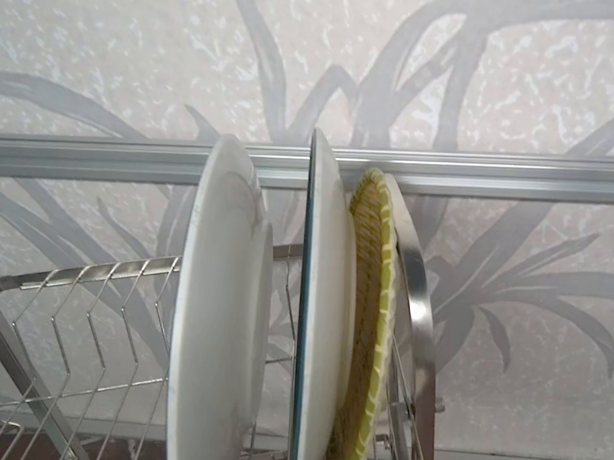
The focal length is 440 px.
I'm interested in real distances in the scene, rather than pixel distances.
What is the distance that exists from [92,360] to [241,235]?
1.804 ft

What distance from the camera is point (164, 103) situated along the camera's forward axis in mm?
472

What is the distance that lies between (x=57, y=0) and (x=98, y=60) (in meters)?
0.051

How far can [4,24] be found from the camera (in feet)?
1.589

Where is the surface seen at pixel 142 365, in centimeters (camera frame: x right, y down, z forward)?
(-21.2, 17.5, 67.5)

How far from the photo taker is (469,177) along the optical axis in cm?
37.5

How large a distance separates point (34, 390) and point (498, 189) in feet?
1.429

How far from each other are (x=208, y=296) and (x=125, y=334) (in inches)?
19.84

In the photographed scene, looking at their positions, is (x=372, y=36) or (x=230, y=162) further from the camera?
(x=372, y=36)

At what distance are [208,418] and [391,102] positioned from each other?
0.293 m

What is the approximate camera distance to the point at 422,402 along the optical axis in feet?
0.761

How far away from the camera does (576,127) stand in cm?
35.1

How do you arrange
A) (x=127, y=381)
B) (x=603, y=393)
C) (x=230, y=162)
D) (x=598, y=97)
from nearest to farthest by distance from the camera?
(x=230, y=162), (x=598, y=97), (x=603, y=393), (x=127, y=381)

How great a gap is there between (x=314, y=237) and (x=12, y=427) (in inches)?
29.38

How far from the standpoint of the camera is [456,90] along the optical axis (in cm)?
37.3

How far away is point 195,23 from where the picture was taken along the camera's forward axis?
0.426 meters

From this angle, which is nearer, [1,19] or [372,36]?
[372,36]

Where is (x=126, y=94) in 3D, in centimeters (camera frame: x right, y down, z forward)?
(-16.3, -12.2, 48.0)

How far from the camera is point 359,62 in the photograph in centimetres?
39.2

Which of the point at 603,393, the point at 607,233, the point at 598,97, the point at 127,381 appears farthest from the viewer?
the point at 127,381

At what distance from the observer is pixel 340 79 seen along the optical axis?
0.405 metres

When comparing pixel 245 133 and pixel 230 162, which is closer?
pixel 230 162

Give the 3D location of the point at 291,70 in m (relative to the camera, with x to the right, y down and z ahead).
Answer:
(-0.009, -0.135, 0.416)
